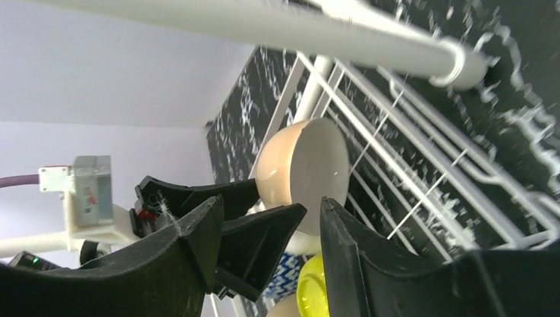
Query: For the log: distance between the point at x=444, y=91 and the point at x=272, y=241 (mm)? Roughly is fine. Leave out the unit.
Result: 222
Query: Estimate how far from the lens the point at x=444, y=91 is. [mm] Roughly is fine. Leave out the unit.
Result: 321
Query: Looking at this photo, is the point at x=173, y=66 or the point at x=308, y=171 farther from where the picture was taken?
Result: point at x=173, y=66
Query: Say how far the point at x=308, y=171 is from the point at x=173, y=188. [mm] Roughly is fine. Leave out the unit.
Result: 125
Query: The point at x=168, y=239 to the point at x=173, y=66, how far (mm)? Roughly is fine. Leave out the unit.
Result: 686
